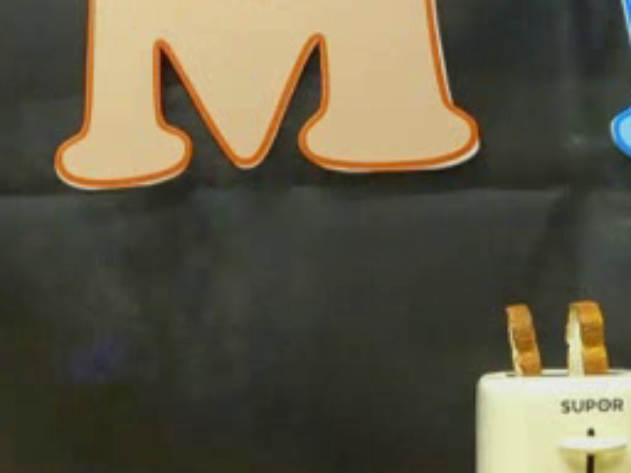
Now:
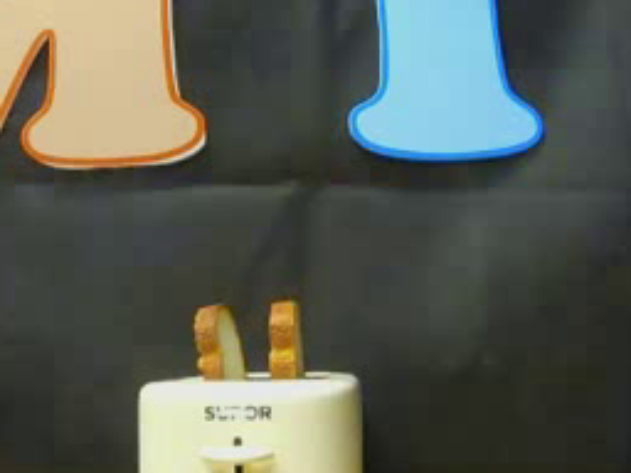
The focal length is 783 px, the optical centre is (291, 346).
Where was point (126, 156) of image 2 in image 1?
[404, 160]
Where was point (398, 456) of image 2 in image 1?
out of view
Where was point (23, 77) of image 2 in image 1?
[296, 80]
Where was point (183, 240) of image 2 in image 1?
[460, 241]
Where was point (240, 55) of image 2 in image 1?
[503, 63]
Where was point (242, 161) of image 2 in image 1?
[512, 166]
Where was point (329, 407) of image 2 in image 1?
out of view
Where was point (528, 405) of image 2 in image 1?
out of view
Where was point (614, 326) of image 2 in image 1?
out of view
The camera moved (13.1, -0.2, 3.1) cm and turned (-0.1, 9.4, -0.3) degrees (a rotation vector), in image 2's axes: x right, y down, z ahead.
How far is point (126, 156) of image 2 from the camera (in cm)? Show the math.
In image 1: (404, 160)
Lens distortion: too large to triangulate
Estimated depth ≈ 63.6 cm
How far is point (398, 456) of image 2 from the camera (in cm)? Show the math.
In image 1: out of view, so can't triangulate
Estimated depth ≈ 66.9 cm
